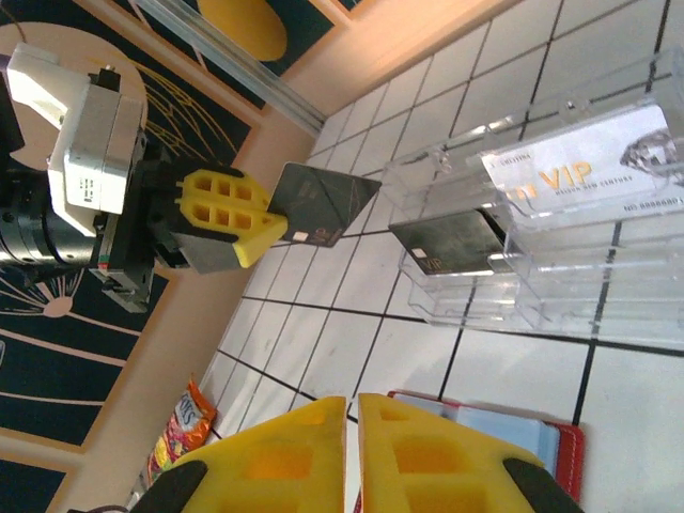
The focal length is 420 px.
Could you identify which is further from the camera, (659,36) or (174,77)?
(174,77)

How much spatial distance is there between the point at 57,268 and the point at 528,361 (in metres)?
0.301

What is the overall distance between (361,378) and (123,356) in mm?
513

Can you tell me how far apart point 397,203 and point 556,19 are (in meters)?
0.244

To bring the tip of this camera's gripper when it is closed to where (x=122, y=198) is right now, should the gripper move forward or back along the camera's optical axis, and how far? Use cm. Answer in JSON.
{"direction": "forward", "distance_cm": 9.5}

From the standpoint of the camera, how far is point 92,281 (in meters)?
0.700

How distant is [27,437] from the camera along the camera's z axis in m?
0.650

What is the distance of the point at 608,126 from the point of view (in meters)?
0.197

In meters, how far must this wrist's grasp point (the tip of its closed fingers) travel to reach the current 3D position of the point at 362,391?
0.306

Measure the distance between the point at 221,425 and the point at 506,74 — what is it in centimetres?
55.9

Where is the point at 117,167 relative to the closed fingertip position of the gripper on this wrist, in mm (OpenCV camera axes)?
(-95, -73, 81)

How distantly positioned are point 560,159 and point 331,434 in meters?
0.208

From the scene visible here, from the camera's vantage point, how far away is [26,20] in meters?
0.670

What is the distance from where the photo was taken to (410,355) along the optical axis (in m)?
0.360

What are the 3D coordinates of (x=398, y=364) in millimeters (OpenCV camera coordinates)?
(49, 90, 367)

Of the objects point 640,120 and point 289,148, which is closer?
point 640,120

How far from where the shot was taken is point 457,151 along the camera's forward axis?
441 mm

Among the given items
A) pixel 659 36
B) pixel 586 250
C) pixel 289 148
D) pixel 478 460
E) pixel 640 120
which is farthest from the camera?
pixel 289 148

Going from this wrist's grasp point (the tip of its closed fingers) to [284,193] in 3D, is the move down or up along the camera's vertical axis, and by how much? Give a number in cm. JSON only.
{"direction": "up", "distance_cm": 7.3}

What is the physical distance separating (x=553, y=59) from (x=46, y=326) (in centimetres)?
78.1

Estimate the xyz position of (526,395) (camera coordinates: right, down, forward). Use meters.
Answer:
(0.117, 0.085, 0.265)

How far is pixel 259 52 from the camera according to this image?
32.02 inches

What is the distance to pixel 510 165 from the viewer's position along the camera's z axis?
0.797ft

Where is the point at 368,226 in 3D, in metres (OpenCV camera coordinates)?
(0.033, -0.043, 0.522)

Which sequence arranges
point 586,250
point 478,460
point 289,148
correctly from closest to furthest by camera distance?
point 478,460
point 586,250
point 289,148

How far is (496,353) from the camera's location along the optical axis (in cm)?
29.7

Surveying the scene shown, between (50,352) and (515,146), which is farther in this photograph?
(50,352)
